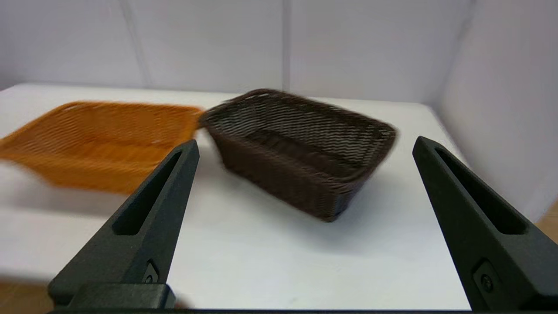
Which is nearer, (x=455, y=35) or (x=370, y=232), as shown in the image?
(x=370, y=232)

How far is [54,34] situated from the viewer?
759 millimetres

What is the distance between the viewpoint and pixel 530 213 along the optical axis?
40.5 centimetres

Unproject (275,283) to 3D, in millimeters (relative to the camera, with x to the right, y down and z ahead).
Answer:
(-5, 145, 325)

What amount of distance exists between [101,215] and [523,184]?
63.7 centimetres

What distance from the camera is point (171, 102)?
2.468 feet

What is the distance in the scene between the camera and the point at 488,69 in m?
0.53

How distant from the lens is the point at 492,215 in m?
0.09

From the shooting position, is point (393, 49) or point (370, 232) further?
point (393, 49)

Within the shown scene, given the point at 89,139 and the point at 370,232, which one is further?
the point at 89,139

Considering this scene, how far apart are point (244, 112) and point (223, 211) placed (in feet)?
0.68

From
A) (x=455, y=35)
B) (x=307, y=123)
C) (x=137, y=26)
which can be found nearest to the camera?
(x=307, y=123)

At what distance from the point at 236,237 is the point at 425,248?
246mm

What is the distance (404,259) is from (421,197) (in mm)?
129

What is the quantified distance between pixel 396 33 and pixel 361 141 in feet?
1.06

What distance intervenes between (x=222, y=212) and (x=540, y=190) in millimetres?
453

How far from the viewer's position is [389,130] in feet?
1.44

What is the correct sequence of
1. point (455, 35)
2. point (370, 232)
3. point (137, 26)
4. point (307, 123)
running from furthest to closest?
point (137, 26) > point (455, 35) > point (307, 123) > point (370, 232)

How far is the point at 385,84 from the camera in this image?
71.4cm

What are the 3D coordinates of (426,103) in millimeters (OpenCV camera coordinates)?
(380, -144, 725)

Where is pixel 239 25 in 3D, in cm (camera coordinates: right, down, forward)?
(-9.6, -31.8, 67.1)

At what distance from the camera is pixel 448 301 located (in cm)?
30.4

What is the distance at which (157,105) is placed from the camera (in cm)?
53.9
